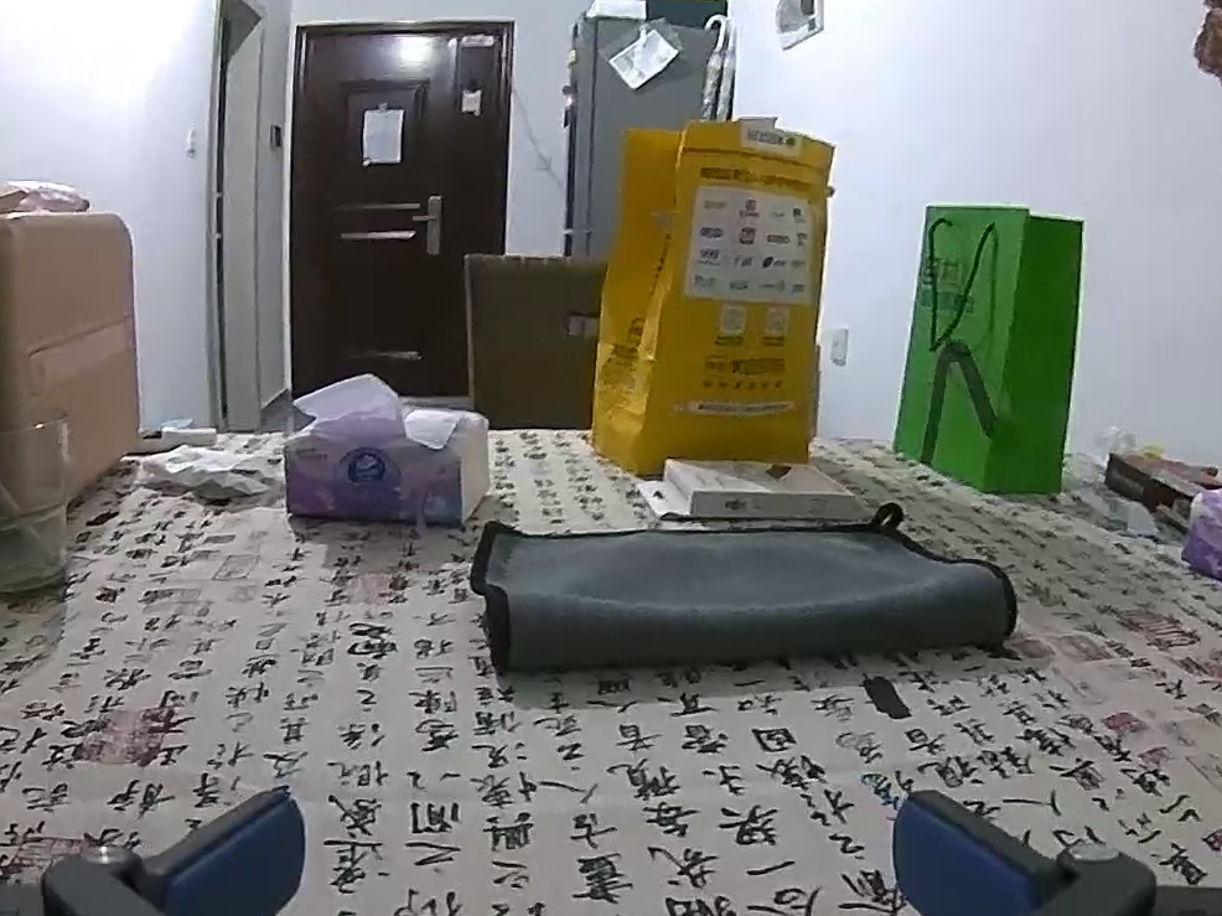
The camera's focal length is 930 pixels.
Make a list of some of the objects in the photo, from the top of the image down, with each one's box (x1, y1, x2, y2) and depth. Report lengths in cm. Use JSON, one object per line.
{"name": "yellow paper bag", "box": [592, 121, 834, 476], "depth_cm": 74.5}
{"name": "green paper bag", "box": [895, 206, 1082, 495], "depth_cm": 81.7}
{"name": "purple tissue pack", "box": [284, 374, 490, 524], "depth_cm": 63.6}
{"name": "white box", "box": [646, 460, 873, 523], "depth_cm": 68.7}
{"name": "gray folded mat", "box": [471, 506, 1016, 671], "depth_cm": 50.1}

